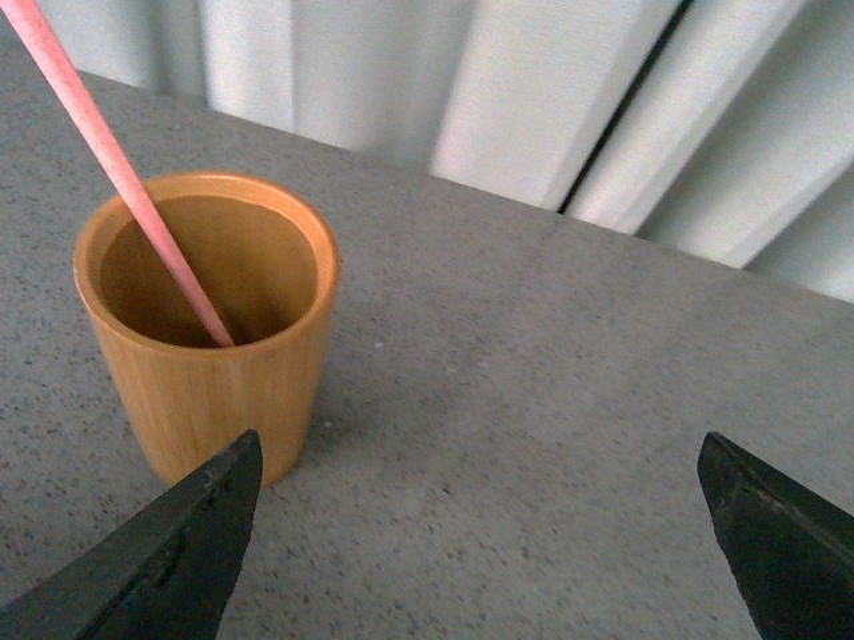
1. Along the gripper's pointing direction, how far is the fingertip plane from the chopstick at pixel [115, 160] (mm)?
around 97 millimetres
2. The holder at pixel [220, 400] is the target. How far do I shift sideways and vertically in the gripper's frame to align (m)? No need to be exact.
left 0.07 metres, then down 0.04 metres
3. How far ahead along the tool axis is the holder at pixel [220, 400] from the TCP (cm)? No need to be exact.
around 6 centimetres
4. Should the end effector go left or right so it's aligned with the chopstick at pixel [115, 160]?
left
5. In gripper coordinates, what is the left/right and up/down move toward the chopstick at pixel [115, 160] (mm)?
left 109 millimetres, then up 31 millimetres
